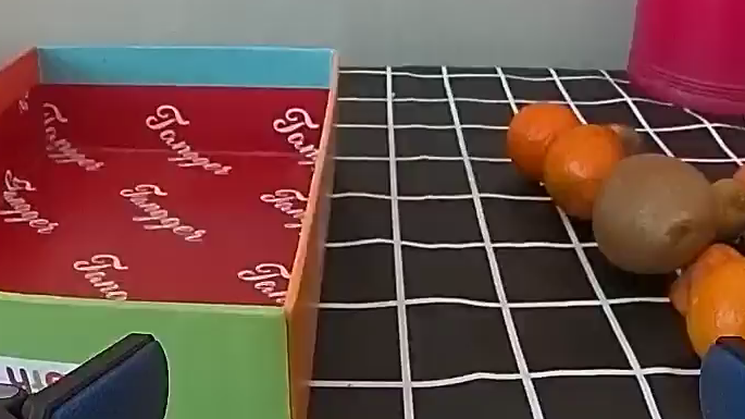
Q1. Is the pixel column number of the open box at [46, 320] lower than that of the image's centre column?
A1. Yes.

Q2. Looking at this photo directly, which side of the picture is the open box at [46, 320] on, right or left?
A2. Left.

Q3. With 12 o'clock as straight ahead, which is closer to the direction of the black-and-white checked cloth at [493, 376] for a viewer in front of the camera looking back at it: 9 o'clock or 3 o'clock?
A3. 9 o'clock.

